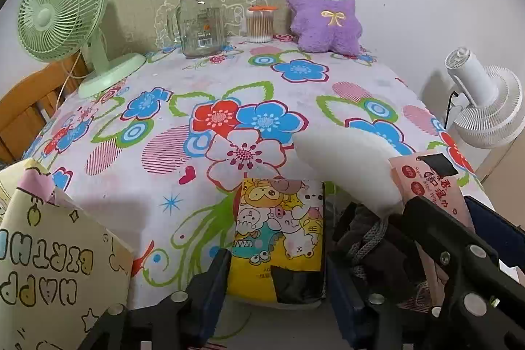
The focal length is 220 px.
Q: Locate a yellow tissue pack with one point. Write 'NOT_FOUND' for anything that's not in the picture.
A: column 279, row 236
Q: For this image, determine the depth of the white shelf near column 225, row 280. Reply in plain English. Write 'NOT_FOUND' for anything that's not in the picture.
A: NOT_FOUND
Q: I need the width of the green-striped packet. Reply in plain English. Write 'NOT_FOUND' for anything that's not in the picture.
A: NOT_FOUND
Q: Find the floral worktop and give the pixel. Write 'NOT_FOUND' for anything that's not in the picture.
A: column 214, row 95
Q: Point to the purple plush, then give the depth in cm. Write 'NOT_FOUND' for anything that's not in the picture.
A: column 324, row 11, 29 cm
